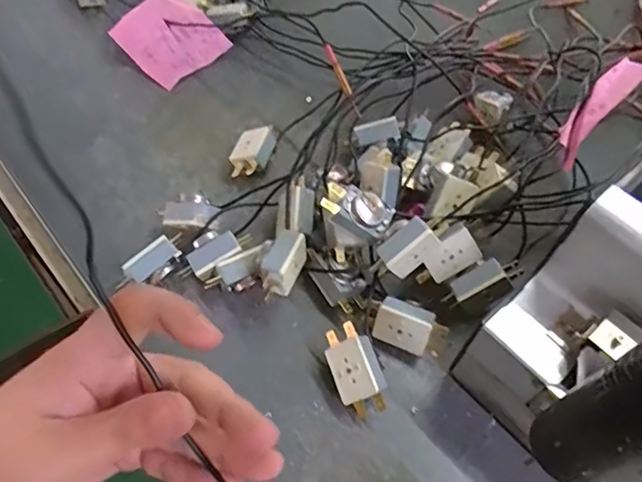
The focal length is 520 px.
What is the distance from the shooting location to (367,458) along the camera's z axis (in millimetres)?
331

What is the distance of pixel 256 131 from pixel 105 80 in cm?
17.7

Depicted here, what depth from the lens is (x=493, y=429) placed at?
0.344m

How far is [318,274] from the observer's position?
37.6 cm

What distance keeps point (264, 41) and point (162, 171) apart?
0.607 ft

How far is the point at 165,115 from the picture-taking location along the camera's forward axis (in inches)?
19.77

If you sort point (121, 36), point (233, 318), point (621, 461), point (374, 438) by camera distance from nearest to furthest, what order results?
point (621, 461)
point (374, 438)
point (233, 318)
point (121, 36)

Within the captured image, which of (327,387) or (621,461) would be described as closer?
(621,461)

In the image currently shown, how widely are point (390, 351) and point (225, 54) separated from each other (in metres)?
0.353

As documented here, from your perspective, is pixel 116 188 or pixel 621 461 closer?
pixel 621 461

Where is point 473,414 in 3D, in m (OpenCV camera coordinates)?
(0.103, 0.118, 0.351)

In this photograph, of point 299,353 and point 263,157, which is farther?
point 263,157

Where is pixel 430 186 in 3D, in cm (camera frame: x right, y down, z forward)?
(8.7, -4.3, 41.2)

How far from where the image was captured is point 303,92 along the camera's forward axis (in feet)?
1.742

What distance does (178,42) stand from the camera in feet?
1.710

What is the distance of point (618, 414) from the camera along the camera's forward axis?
17.7 centimetres

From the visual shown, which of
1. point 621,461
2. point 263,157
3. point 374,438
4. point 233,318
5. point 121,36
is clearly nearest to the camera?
point 621,461

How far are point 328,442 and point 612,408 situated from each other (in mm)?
197

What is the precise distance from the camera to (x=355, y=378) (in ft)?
1.099

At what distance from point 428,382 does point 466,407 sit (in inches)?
1.16

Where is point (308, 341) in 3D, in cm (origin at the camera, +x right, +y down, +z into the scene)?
(-0.9, 7.3, 37.2)

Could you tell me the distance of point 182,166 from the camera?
18.17 inches

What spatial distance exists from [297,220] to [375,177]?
73 mm
